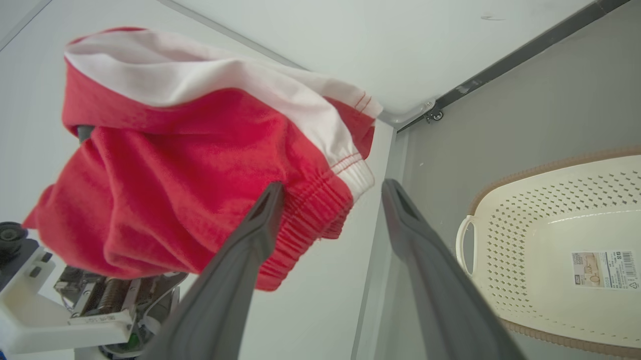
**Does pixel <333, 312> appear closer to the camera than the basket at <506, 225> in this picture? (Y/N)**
N

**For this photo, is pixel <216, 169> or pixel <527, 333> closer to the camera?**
pixel <216, 169>

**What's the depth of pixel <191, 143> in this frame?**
around 129 millimeters

